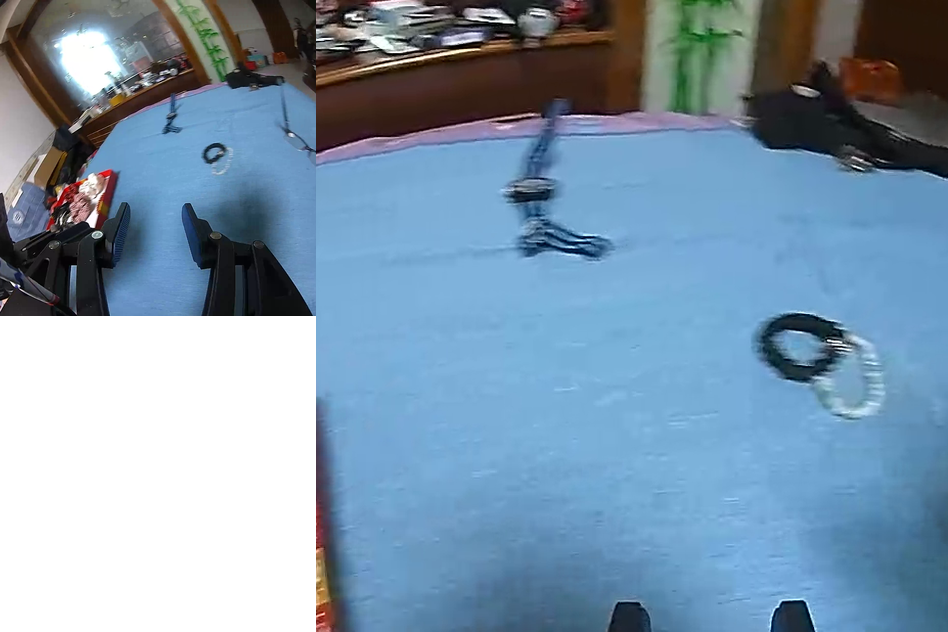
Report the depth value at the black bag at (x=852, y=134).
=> 67.5cm
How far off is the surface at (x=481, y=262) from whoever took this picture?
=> 45.0cm
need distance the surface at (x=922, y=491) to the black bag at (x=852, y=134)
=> 51.2cm
